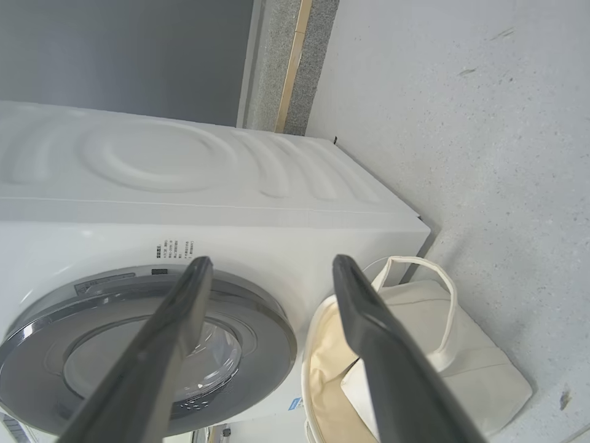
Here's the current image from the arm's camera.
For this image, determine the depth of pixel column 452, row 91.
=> 21.7 in
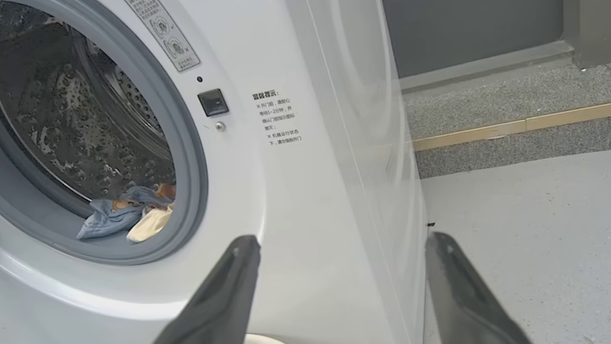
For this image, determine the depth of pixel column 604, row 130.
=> 34.9 in
